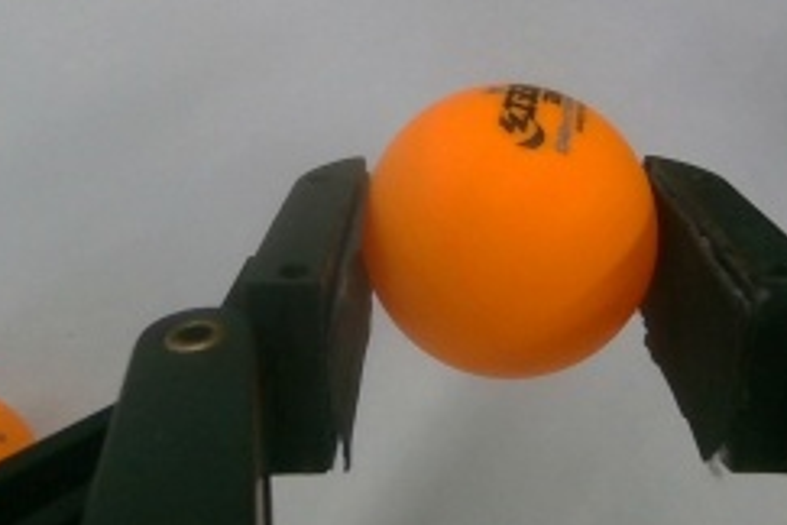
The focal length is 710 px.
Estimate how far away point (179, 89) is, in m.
0.234
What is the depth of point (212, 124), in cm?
22.8
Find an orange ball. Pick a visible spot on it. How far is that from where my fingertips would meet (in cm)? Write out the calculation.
Where the fingertips would meet: pixel (494, 218), depth ≈ 11.4 cm
Orange ball: pixel (513, 218), depth ≈ 7.0 cm
Forward = object depth − fingertip depth = 7.0 − 11.4 = -4.4 cm
Right of the fingertips ≈ -0.2 cm
Down from the fingertips ≈ -0.3 cm
Distance = √(forward² + right² + down²) = √((-4.4)² + (-0.2)² + (-0.3)²) = 4.4 cm
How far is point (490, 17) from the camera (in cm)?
29.6
